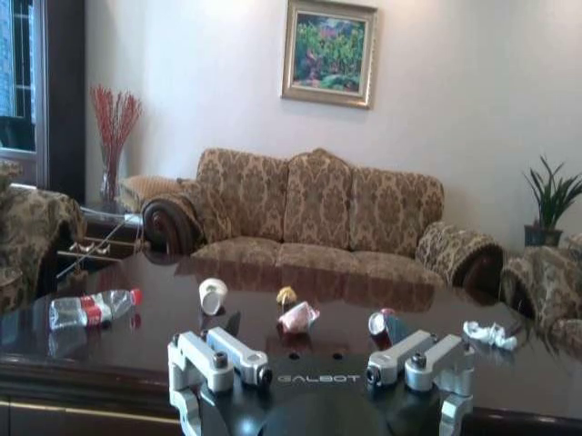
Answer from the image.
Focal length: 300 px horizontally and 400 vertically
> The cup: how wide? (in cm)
~7.2 centimetres
